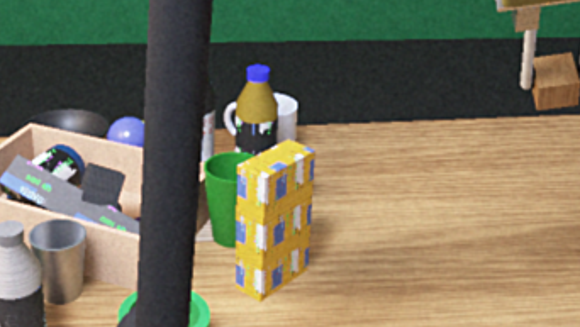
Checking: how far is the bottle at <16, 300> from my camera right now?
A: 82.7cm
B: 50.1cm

A

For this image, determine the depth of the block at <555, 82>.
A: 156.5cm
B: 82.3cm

B

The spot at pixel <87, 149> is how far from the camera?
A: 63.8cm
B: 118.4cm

B

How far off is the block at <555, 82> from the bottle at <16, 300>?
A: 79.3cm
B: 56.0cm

B

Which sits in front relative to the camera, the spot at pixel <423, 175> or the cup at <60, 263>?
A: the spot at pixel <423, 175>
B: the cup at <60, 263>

B

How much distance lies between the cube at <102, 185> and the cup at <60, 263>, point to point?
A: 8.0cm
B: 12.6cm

B

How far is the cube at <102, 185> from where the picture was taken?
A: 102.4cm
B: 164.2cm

A

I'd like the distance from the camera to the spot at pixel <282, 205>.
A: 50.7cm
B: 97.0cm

B

